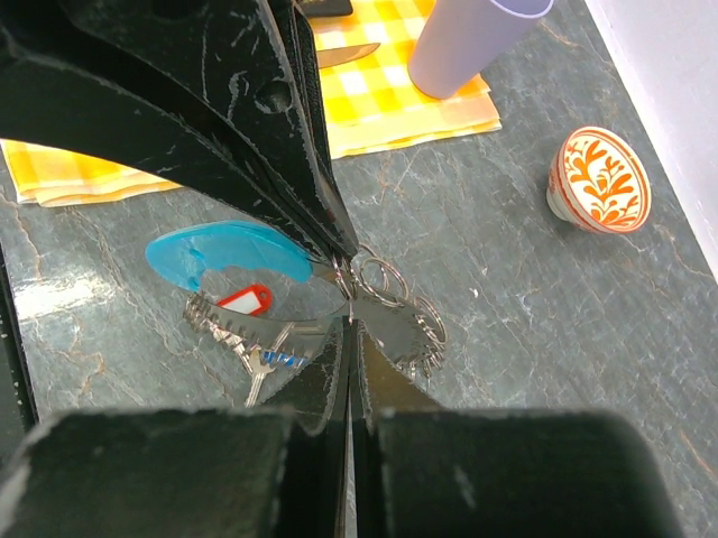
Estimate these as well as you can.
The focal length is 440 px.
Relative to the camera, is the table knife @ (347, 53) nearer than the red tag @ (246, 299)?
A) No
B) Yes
A
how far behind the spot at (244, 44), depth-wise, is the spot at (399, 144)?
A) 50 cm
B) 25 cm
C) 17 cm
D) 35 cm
D
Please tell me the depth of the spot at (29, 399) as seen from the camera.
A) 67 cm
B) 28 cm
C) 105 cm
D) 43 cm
B
